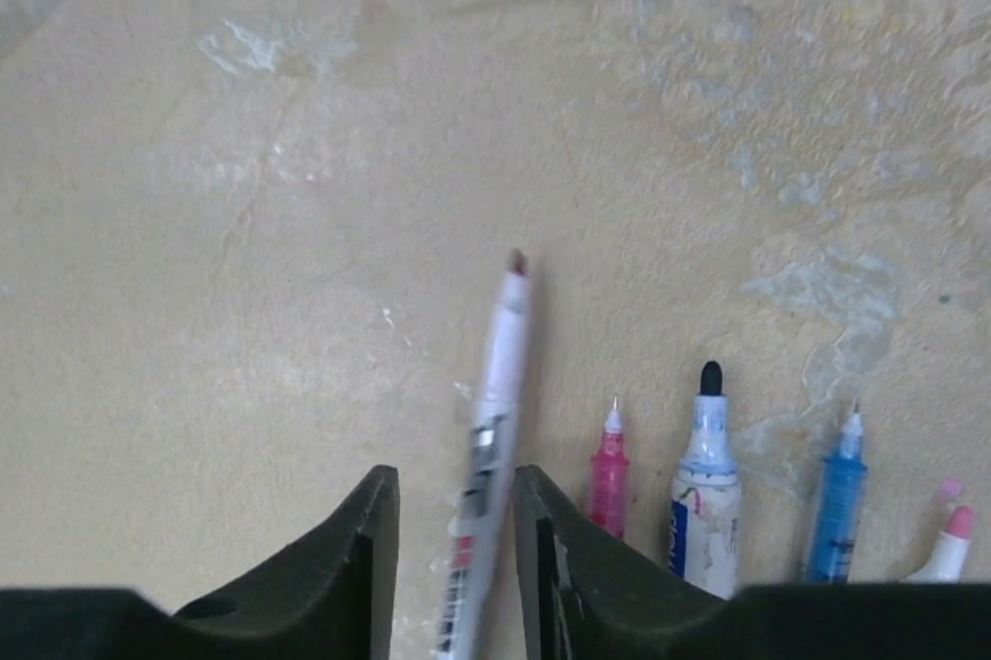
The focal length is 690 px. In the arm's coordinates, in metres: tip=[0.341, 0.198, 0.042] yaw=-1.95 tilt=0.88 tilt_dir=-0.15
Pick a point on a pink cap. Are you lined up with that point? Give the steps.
Pink cap: at (958, 528)
Going straight down, the gripper lands at: (471, 494)
Error right in the image: about 0.103 m
Error up in the image: about -0.005 m
Image right, in the arm's axes = (cos(yaw), sin(yaw)) = (cos(-1.95), sin(-1.95)) = (-0.370, -0.929)
Image up, in the arm's axes = (-sin(yaw), cos(yaw)) = (0.929, -0.370)
Move = error right * image right + error up * image up = 0.103 * (-0.370, -0.929) + (-0.005) * (0.929, -0.370) = (-0.043, -0.094) m
New position = tip + move = (0.341, 0.198) + (-0.043, -0.094) = (0.298, 0.104) m
Length of the move = sqrt((-0.043)^2 + (-0.094)^2) = 0.103 m
Lined up (within 0.02 m)? 0.103 >= 0.02, so no
